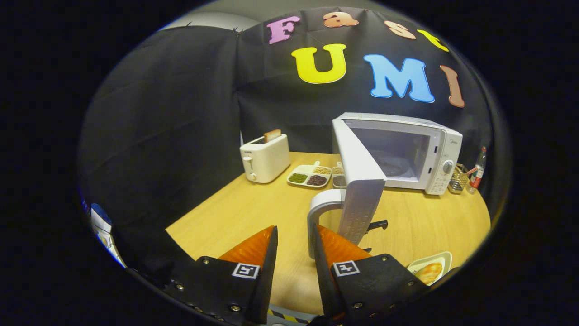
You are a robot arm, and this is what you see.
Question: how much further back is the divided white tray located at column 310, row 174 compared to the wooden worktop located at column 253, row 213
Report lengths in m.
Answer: About 0.154 meters

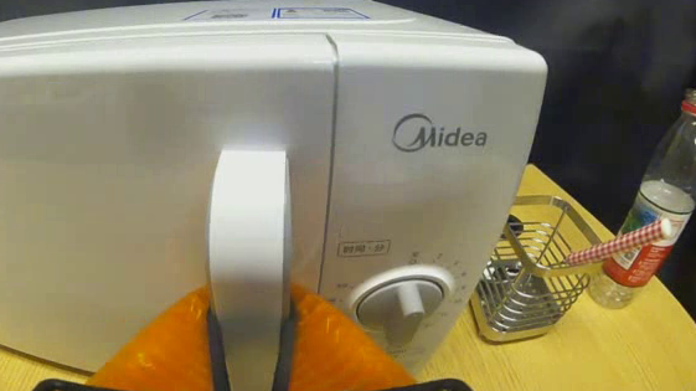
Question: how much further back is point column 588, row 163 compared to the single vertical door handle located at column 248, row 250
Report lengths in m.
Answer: About 0.451 meters

